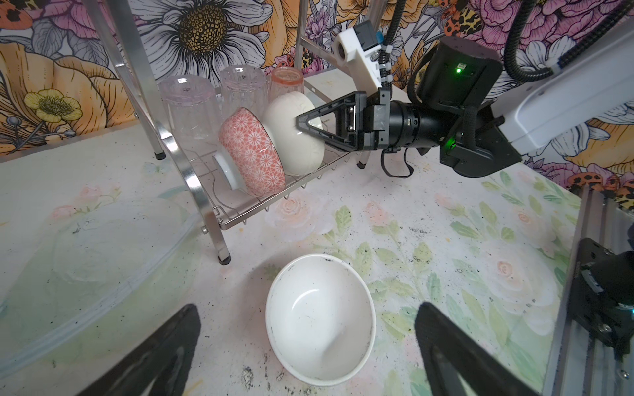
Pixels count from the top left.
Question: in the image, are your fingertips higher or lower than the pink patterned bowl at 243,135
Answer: lower

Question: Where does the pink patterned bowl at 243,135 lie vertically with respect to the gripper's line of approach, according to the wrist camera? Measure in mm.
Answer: 27 up

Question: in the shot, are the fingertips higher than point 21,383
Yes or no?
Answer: yes

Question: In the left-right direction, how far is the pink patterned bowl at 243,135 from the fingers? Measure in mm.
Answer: 71 left

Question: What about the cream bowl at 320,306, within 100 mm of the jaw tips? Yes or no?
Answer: no

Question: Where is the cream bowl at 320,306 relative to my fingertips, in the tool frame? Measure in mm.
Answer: 17 right, then 168 down, then 134 forward

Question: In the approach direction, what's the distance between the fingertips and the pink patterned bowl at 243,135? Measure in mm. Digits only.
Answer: 189

